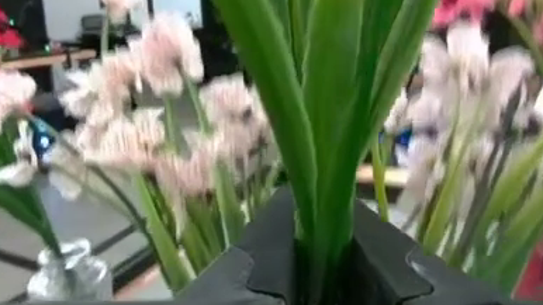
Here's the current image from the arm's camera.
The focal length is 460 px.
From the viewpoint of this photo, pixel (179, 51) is 179 millimetres away.
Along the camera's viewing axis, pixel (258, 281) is 64 millimetres out.
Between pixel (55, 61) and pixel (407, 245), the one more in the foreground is pixel (407, 245).
